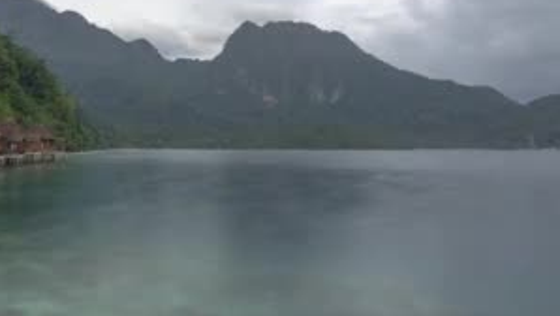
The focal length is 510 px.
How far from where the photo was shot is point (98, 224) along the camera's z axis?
61.5 ft

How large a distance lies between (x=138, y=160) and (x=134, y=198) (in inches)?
1835

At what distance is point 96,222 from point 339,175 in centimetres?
3656

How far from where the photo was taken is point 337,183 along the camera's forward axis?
4413 cm

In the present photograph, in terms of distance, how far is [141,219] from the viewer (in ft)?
68.9

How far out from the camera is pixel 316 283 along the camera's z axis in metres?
12.5

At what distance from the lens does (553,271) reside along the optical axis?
15784mm

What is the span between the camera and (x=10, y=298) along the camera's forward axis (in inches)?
366

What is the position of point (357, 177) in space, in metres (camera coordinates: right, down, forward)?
(6.94, 1.98, 51.65)

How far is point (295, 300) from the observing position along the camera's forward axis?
35.9ft

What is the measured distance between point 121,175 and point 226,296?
35049 millimetres

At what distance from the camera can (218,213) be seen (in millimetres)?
23821

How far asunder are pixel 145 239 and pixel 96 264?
3989mm

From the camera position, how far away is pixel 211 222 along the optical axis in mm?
21057

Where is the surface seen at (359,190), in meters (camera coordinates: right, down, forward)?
(5.27, 2.40, 38.19)

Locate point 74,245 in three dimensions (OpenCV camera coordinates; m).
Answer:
(-6.31, 2.69, 14.65)

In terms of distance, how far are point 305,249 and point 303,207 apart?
10.7 metres
